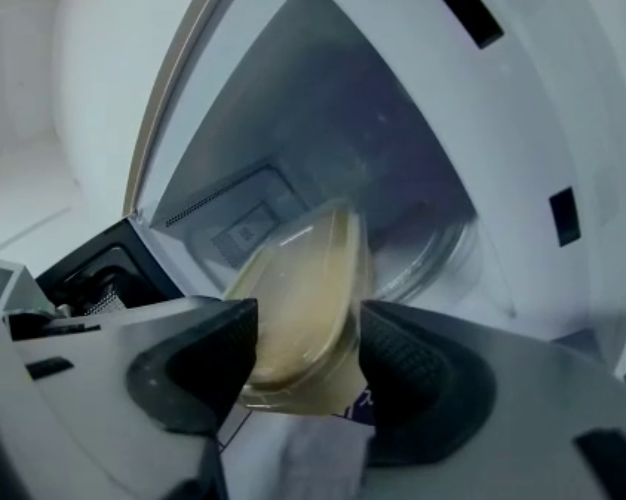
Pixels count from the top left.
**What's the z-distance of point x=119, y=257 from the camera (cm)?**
21.0

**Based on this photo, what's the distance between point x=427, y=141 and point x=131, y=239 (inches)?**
15.9

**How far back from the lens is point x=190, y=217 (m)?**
0.268

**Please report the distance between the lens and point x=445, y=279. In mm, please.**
152

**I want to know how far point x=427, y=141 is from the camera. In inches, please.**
10.7

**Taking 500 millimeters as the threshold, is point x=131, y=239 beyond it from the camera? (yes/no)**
No

